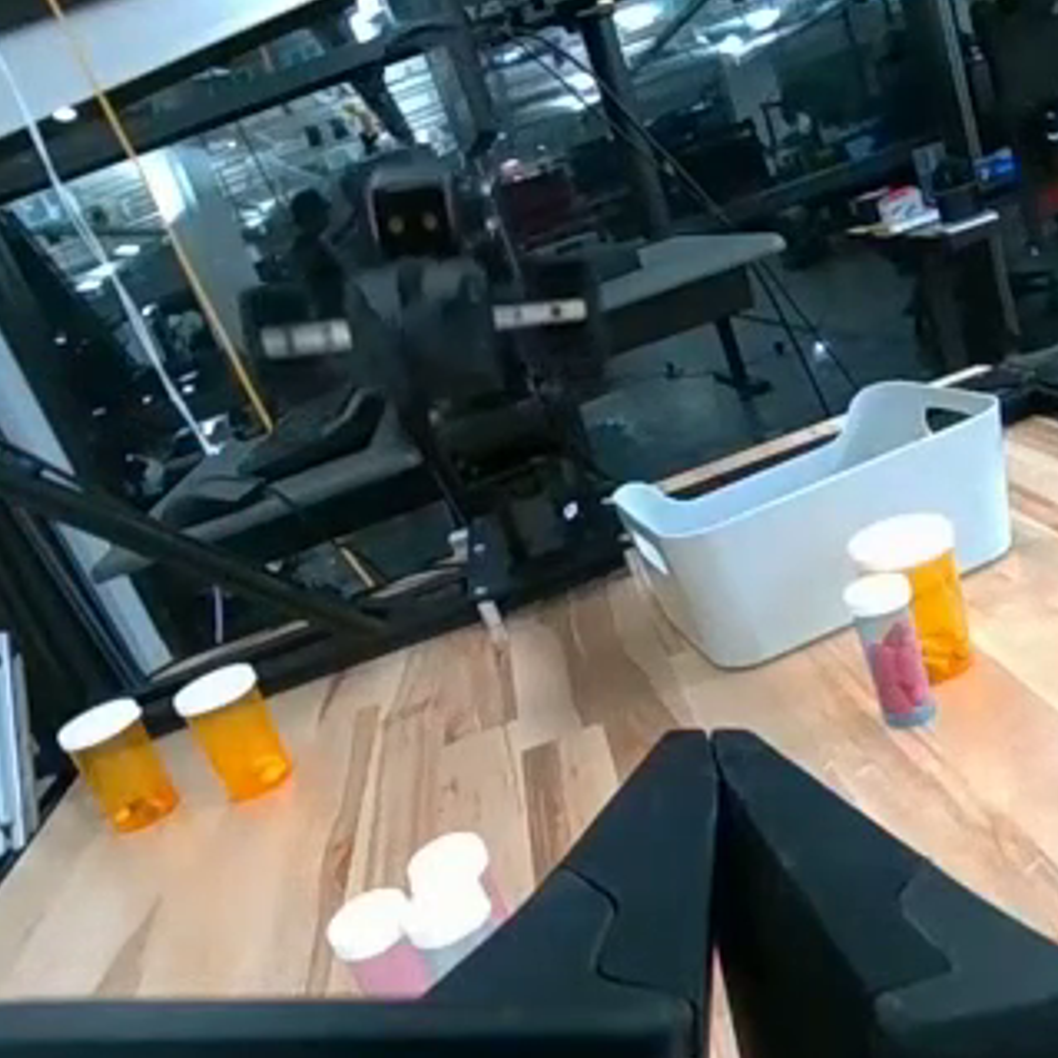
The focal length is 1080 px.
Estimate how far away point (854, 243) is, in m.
2.93
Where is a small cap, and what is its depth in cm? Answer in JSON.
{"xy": [910, 538], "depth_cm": 48.0}
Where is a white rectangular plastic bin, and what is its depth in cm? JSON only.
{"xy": [747, 568], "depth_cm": 52.4}
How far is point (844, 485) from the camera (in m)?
0.52
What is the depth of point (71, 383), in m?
3.39
